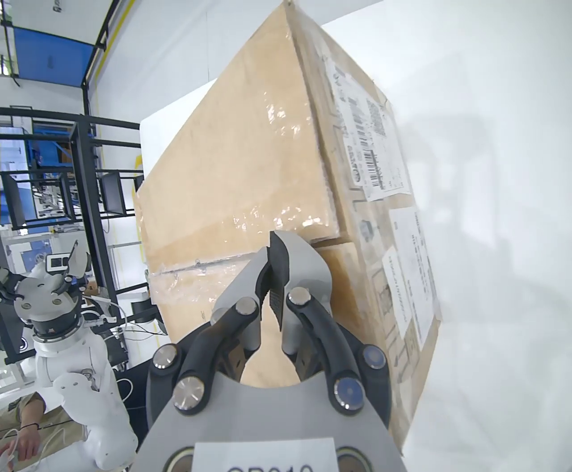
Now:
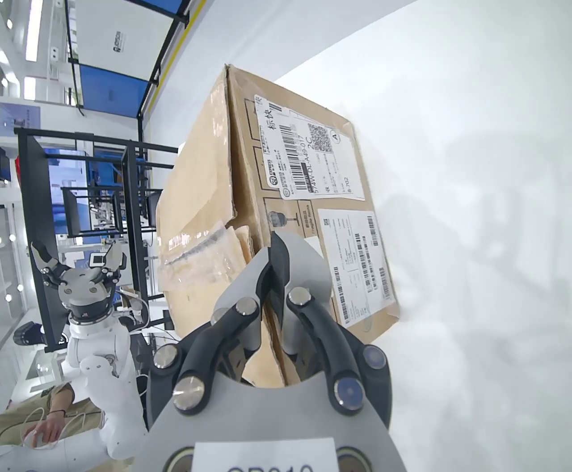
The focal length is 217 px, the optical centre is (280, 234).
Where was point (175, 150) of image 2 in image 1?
[135, 126]
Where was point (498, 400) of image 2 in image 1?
[503, 382]
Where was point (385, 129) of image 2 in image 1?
[403, 117]
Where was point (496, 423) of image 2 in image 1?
[500, 402]
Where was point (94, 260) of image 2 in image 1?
[52, 263]
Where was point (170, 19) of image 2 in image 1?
out of view
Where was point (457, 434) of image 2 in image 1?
[462, 412]
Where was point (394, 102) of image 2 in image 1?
[414, 88]
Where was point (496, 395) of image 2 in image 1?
[502, 378]
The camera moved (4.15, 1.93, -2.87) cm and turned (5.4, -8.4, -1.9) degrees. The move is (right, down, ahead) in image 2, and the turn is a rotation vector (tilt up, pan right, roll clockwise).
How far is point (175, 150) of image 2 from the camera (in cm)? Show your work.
Same point in image 1: (135, 126)
Lens distortion: too large to triangulate
Estimated depth ≈ 84.7 cm
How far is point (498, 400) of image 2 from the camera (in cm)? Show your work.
Same point in image 1: (503, 382)
Lens distortion: too large to triangulate
Estimated depth ≈ 16.2 cm
